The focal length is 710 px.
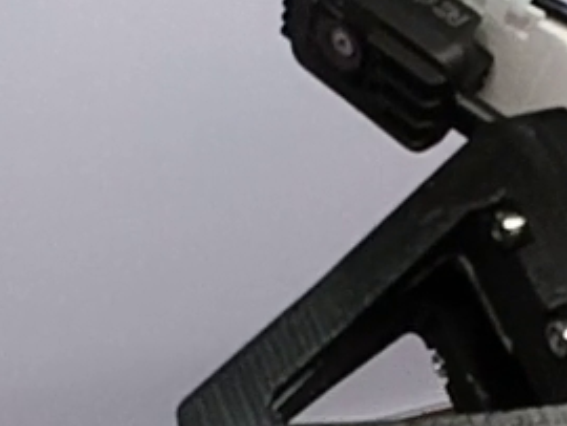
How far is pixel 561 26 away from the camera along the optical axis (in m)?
0.15

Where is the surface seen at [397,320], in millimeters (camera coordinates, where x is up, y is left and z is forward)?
(-23, -25, 151)

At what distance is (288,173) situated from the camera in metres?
0.62

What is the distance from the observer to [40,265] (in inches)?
22.84

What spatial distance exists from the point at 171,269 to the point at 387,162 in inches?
8.56

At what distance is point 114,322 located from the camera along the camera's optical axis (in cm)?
60.5

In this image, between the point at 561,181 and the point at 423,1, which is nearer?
the point at 561,181

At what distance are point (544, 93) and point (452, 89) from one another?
0.070 feet

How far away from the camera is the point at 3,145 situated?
554 mm

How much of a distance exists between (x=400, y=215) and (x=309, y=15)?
0.07 meters

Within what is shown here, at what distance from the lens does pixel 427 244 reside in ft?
0.39

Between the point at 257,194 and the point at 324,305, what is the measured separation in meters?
0.50

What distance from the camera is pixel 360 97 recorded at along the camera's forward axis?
0.592ft

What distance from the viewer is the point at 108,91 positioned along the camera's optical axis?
1.869 ft

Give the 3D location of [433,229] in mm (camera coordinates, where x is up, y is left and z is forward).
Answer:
(-3, -26, 120)

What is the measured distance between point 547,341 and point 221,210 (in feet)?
1.69

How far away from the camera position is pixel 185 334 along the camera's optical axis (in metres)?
0.62

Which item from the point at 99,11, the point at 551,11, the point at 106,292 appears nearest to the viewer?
the point at 551,11

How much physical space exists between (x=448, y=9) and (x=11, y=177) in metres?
0.48

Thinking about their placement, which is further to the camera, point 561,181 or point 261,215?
point 261,215

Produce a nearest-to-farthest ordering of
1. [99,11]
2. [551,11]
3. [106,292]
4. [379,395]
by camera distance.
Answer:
[551,11] < [99,11] < [106,292] < [379,395]

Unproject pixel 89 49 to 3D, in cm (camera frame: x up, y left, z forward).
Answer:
(13.4, 16.1, 55.9)
